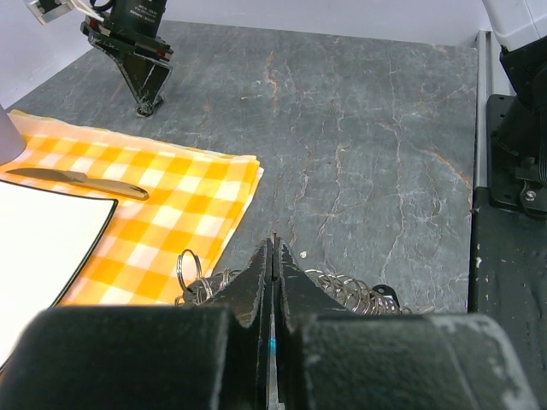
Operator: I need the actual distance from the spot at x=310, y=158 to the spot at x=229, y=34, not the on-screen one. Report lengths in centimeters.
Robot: 38.9
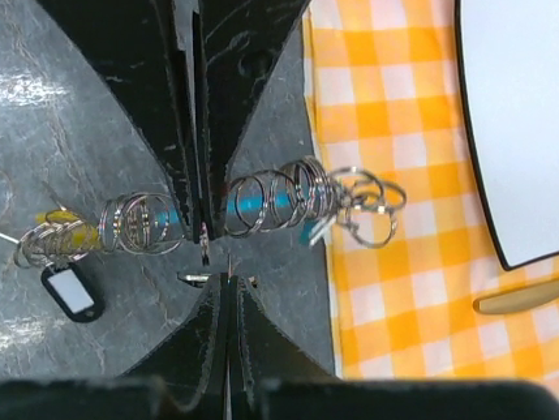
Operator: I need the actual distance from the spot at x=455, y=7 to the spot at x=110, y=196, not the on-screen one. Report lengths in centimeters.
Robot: 27.2
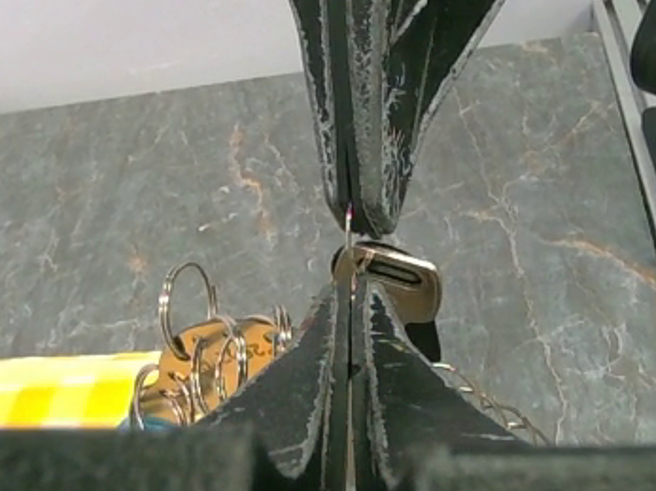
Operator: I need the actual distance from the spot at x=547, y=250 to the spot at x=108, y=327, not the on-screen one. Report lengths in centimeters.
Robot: 30.1
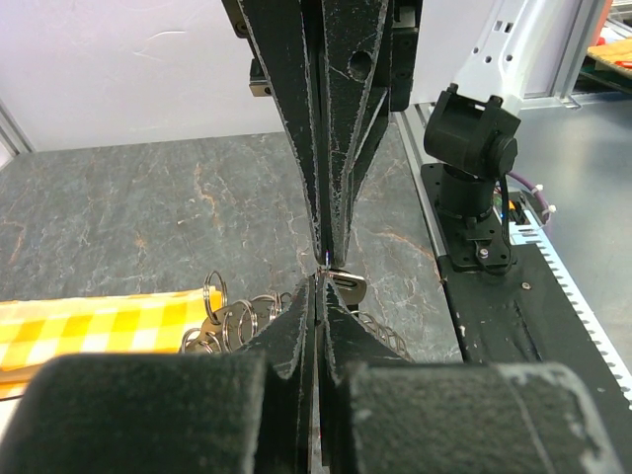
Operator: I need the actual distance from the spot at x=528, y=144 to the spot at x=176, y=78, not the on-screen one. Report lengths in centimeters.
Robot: 58.9
